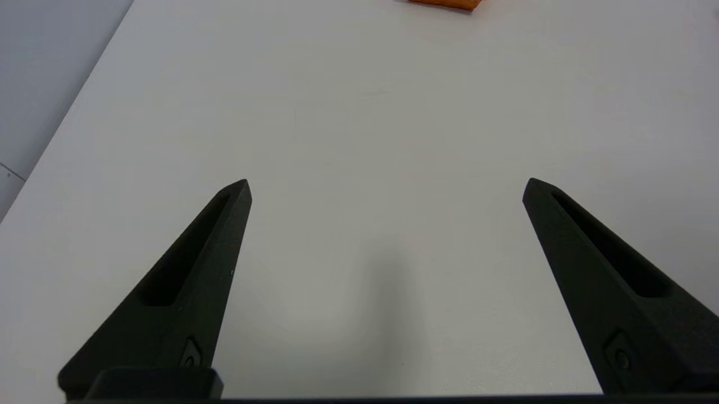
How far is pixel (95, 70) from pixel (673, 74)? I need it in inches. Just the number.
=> 20.8
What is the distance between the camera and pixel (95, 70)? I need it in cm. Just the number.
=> 35.5
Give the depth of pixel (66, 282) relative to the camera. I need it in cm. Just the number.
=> 22.9
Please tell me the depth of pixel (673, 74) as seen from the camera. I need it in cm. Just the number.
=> 30.0
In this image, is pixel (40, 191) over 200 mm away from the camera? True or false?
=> True.
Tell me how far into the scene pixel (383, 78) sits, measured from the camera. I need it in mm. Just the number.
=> 320
